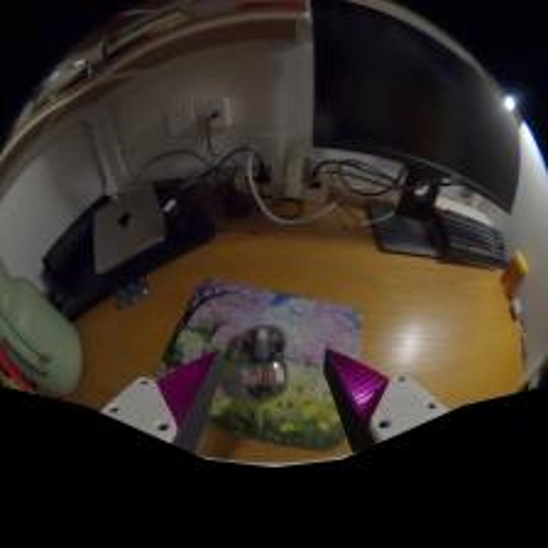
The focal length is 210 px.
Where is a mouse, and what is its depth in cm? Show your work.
Location: (262, 370)
Edges: (240, 362), (285, 362)
Size in the image = 285 - 240 = 45 px
True size: about 5.0 cm
Depth = focal length * true size / size in the image = 210 * 5.0 / 45 = 23.3 cm
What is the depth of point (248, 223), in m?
0.449
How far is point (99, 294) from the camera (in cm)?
30.3
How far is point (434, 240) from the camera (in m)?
0.393
